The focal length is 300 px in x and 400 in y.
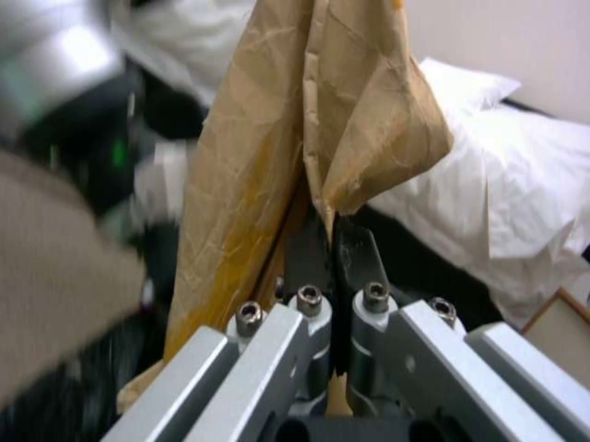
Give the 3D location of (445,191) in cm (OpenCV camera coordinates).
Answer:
(33.6, -5.4, 67.1)

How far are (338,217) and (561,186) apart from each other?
1.12 metres

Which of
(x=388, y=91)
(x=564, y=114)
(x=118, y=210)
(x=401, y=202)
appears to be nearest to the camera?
(x=388, y=91)

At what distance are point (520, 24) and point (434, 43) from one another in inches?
21.91

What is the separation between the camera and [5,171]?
2.125 ft

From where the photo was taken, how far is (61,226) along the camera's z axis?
60.3 centimetres

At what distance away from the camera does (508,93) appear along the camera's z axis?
1.44 meters

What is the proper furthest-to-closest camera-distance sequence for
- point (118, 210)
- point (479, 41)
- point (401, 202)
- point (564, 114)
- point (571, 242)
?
point (479, 41)
point (564, 114)
point (571, 242)
point (401, 202)
point (118, 210)

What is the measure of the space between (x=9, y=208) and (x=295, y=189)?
735mm

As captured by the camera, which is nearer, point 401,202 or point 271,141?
point 271,141

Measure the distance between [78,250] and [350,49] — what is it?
662 mm

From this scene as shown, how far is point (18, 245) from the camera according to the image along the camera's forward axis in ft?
1.80

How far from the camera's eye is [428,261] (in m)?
0.81

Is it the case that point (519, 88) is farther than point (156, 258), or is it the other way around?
point (519, 88)

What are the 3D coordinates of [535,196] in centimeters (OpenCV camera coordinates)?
(53.9, -4.5, 67.0)

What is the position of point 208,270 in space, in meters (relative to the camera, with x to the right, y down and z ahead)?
(-0.036, 0.015, 0.122)

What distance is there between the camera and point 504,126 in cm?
115.0

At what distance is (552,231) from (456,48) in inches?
62.52

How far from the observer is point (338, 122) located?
0.12 meters

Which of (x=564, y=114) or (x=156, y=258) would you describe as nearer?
(x=156, y=258)

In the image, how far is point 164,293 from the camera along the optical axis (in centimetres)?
18.5

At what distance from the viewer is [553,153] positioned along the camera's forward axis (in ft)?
3.27

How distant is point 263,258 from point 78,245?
63.0cm
